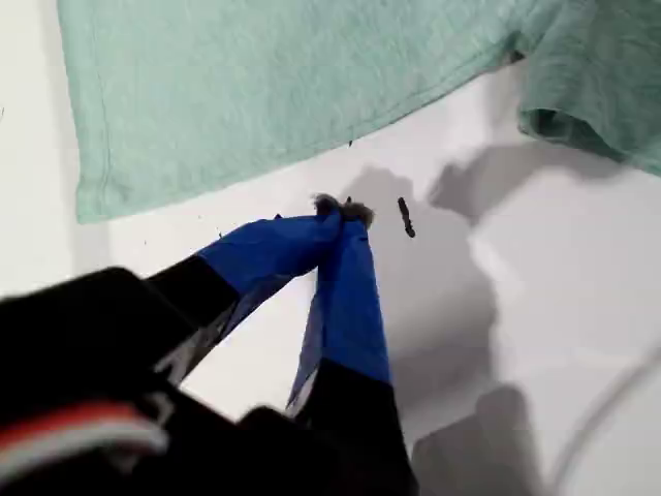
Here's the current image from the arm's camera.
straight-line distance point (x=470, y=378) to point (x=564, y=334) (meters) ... 0.04
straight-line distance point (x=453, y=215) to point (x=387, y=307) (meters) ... 0.04
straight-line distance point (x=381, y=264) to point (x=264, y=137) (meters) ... 0.07
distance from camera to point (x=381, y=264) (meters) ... 0.19
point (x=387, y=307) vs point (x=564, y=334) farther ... point (x=387, y=307)
